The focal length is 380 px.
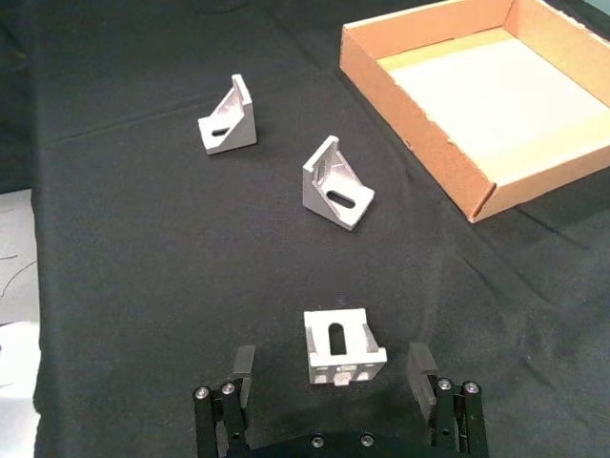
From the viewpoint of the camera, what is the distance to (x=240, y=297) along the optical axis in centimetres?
23.0

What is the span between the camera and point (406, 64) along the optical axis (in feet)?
1.181

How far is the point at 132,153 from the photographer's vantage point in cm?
29.2

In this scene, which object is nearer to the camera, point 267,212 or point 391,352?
point 391,352

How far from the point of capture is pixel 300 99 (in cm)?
33.0

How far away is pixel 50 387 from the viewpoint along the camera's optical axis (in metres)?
0.204

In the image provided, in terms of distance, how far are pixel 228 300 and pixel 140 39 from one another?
30.1cm

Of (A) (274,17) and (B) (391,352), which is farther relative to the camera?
(A) (274,17)

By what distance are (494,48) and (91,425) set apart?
0.458 metres

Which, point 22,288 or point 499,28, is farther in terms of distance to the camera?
point 499,28

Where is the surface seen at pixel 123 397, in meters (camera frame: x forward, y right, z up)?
(0.199, -0.097, -0.090)

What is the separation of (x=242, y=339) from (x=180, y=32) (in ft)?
1.073

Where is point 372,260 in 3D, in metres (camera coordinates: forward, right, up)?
(0.246, 0.044, -0.020)

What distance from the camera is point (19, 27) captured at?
0.382m

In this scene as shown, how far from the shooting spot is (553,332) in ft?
0.733

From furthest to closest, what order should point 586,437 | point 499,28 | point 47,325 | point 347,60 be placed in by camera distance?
1. point 499,28
2. point 347,60
3. point 47,325
4. point 586,437

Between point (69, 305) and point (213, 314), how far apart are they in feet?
0.290

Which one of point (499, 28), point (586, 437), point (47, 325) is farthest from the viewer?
point (499, 28)

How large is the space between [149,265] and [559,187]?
0.994 feet

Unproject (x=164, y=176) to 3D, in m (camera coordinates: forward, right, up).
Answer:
(0.280, -0.104, 0.040)

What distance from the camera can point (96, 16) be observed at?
39.6cm

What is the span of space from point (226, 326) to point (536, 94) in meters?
0.338

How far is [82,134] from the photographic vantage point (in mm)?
302
